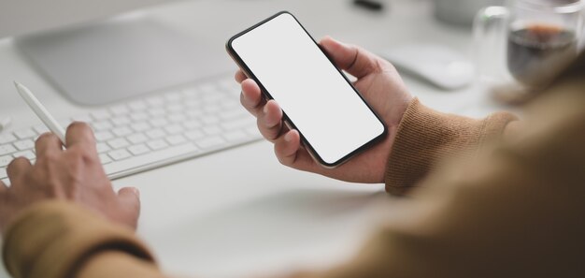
Please compute the straight-line distance between the white stylus pen near <41, 111> and the smartphone near <306, 88>.
a: 3.4 in
b: 9.7 in
c: 5.8 in
Answer: b: 9.7 in
I'm about to grab the white stylus pen near <41, 111>. How wide is it?
Answer: 0.4 in
In the real world, how long is the smartphone near <306, 88>?
a: 6.1 in
b: 3.9 in
Answer: a: 6.1 in
Width across the smartphone near <306, 88>, please.
a: 2.6 in
b: 1.4 in
Answer: a: 2.6 in
